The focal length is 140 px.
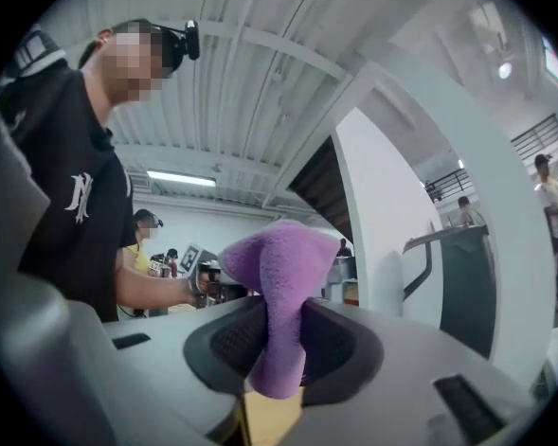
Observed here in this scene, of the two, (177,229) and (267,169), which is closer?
(267,169)

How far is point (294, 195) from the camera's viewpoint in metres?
2.787

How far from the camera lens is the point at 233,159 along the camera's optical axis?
2.042 meters

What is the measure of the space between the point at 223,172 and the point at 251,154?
2.301 ft

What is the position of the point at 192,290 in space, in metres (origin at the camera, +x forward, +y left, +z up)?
(0.239, 0.169, -0.130)

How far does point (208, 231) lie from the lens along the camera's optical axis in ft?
10.459

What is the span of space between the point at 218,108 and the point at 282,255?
1931mm

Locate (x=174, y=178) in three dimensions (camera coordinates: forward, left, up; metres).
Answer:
(1.918, 1.630, 0.705)

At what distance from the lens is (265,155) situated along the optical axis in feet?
6.841

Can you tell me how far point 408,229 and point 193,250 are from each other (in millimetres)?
1899

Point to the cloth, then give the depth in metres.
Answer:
(280,260), 0.095 metres

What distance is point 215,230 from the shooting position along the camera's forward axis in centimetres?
324.3

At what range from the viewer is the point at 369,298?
79.5cm

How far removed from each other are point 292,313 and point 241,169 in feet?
7.486

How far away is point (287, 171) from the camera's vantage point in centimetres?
207.5

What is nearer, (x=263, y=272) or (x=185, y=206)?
(x=263, y=272)

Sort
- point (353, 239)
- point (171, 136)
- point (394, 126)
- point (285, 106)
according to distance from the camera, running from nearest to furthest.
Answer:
point (353, 239) → point (285, 106) → point (171, 136) → point (394, 126)

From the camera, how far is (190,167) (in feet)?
7.264
